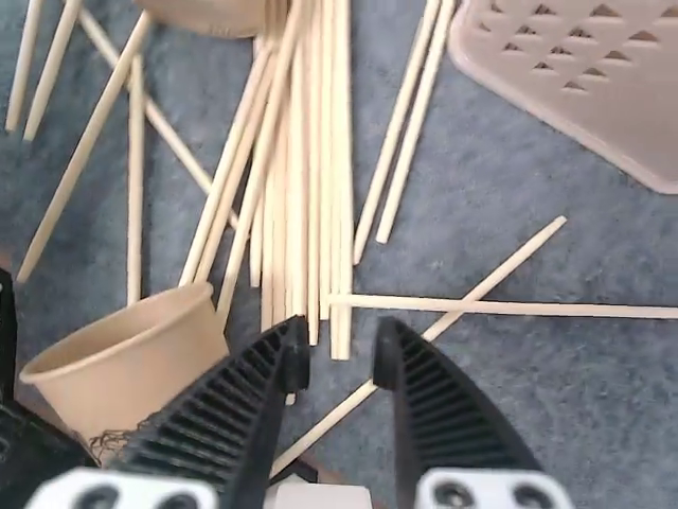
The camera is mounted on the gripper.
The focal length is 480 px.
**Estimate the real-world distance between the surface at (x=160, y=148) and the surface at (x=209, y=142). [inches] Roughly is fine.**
1 in

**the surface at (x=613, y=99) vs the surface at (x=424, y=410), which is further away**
the surface at (x=613, y=99)

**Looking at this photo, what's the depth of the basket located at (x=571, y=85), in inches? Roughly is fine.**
8 in

